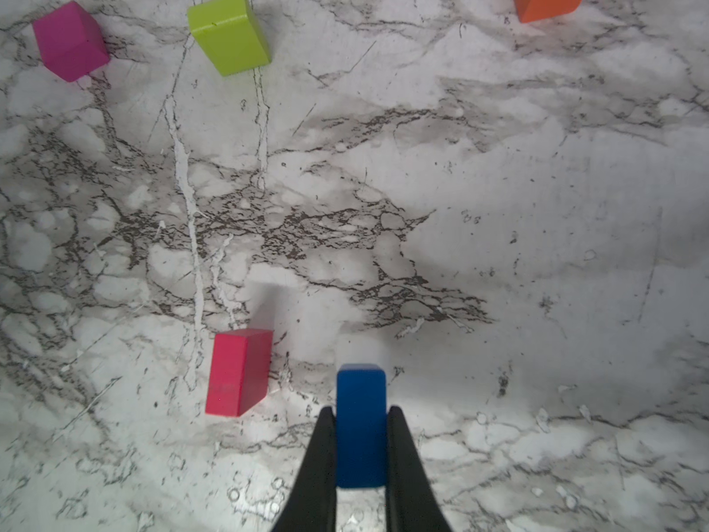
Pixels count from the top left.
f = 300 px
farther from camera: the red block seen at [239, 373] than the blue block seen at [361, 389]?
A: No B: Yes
B

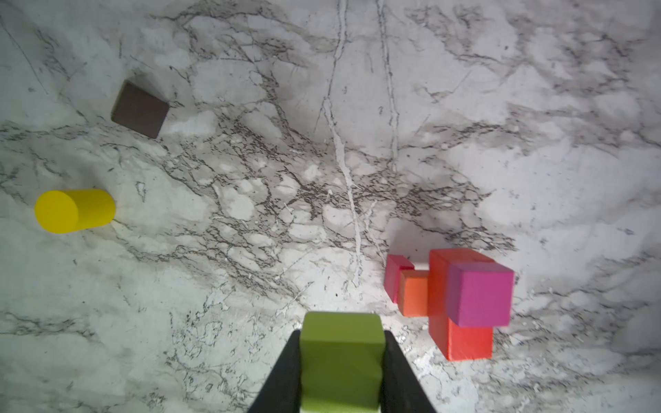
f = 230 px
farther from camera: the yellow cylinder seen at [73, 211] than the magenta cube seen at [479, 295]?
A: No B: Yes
B

